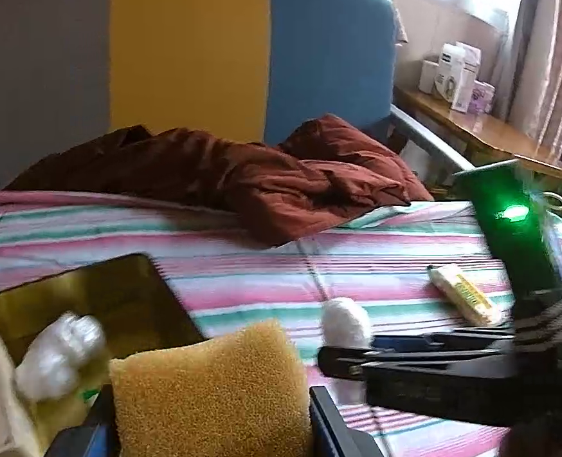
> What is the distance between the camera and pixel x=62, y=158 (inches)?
The depth is 24.5 inches.
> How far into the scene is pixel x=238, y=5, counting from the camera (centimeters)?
Somewhere near 85.4 centimeters.
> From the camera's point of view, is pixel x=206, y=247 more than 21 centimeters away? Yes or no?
yes
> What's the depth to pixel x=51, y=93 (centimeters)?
Depth: 78.7 centimeters.
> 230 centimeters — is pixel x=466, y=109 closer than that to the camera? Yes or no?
yes
